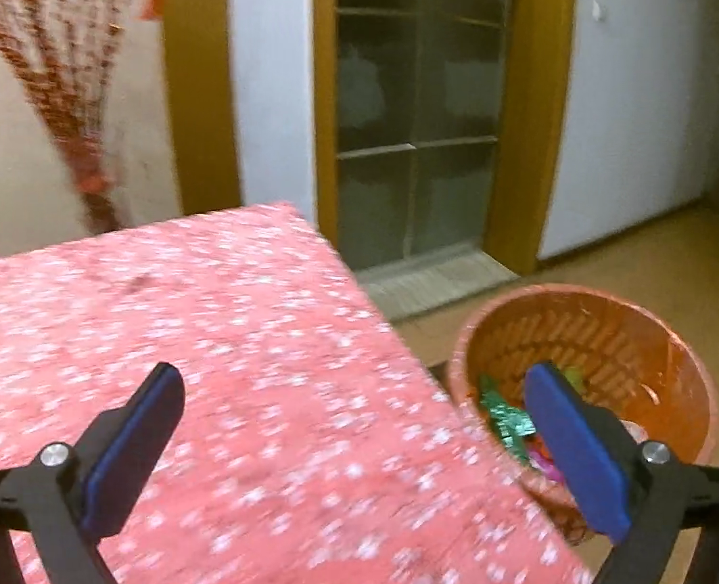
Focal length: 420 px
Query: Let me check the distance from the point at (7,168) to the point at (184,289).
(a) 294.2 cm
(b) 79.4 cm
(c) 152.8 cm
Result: b
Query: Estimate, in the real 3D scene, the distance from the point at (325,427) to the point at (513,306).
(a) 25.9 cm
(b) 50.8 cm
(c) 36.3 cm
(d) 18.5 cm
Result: a
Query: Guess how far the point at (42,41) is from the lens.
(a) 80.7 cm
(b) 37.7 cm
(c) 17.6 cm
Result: b
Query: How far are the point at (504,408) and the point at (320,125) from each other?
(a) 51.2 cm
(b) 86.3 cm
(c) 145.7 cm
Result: b
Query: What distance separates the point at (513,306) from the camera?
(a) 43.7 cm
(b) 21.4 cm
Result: a
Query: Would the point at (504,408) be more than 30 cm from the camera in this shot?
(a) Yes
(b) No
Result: a
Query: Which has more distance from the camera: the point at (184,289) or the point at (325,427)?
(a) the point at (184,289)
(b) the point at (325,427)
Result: a
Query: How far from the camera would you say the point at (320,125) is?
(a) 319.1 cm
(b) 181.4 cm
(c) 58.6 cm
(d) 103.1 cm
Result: d
